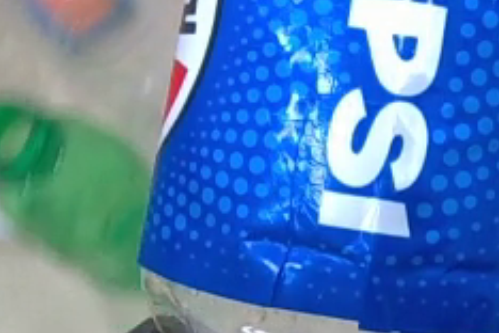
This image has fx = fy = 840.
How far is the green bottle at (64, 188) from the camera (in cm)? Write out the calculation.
Real size ~ 5.2 cm
Opposite edges: (33, 238), (103, 129)
Apparent size = sqrt((103 - 33)**2 + (238 - 129)**2) = 130 px
Distance = focal length * real size / apparent size = 840 * 5.2 / 130 = 33.6 cm
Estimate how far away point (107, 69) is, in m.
0.47
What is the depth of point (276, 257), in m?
0.11
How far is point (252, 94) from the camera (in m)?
0.11
